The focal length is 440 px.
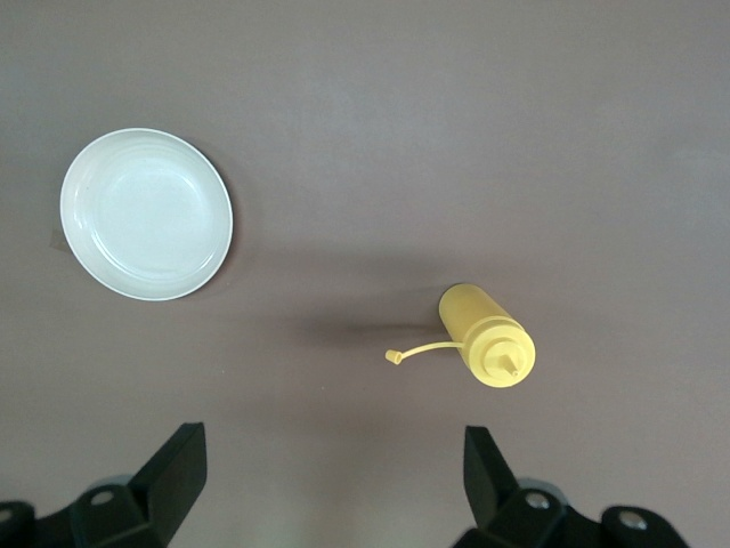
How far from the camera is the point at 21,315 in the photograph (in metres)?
0.555

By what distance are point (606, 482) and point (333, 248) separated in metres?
0.503

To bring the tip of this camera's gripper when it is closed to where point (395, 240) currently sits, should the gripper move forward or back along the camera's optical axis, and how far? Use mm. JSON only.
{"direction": "forward", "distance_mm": 376}

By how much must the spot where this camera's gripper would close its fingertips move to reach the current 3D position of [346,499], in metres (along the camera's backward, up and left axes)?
(-0.453, -0.254, 0.020)

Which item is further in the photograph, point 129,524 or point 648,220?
point 648,220

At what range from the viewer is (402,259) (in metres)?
0.544

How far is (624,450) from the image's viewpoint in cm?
60.5

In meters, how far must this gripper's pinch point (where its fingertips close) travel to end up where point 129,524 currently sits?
0.079

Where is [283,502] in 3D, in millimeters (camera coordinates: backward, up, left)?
(-617, -319, 119)

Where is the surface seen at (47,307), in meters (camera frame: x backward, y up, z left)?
(-0.553, -0.040, 0.406)

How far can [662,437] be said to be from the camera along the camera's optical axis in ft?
1.974

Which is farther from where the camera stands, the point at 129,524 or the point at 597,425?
the point at 597,425

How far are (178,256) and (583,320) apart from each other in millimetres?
515

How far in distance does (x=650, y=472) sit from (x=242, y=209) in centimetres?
65.7

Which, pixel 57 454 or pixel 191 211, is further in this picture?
pixel 57 454

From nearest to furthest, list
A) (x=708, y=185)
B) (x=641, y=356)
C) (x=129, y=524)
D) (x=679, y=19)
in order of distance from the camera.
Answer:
(x=129, y=524) → (x=679, y=19) → (x=708, y=185) → (x=641, y=356)

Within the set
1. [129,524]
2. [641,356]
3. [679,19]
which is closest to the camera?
[129,524]

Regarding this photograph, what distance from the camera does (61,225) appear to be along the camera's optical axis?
0.532 m

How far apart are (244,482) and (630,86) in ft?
2.300

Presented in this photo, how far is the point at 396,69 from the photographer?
19.65 inches

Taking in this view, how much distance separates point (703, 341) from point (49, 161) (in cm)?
84.7

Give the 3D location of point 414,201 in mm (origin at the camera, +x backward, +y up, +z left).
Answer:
(-530, 89, -56)

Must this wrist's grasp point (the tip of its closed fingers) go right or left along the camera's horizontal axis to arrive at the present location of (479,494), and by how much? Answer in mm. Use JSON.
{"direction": "right", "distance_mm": 44}

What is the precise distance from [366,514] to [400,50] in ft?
1.989

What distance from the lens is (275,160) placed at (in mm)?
518

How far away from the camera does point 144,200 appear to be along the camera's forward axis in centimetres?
52.1

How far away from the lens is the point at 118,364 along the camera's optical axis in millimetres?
570
